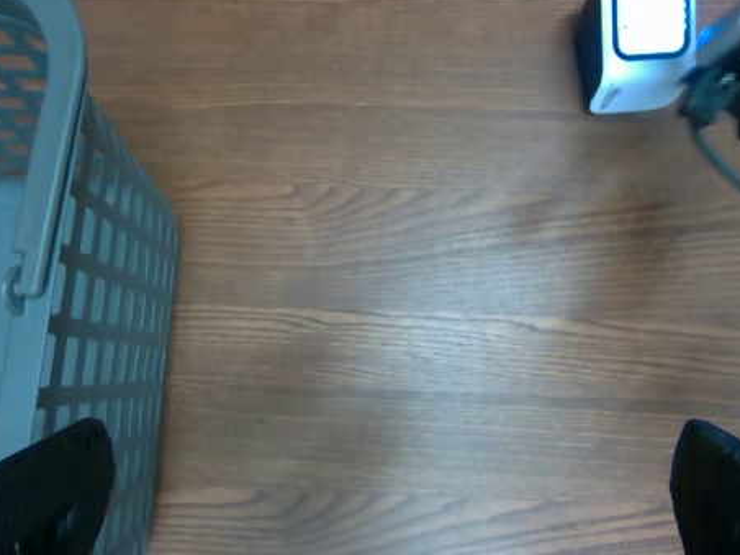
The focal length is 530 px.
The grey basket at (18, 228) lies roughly 20 centimeters from the fingertips.
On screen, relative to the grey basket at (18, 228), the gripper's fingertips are lower.
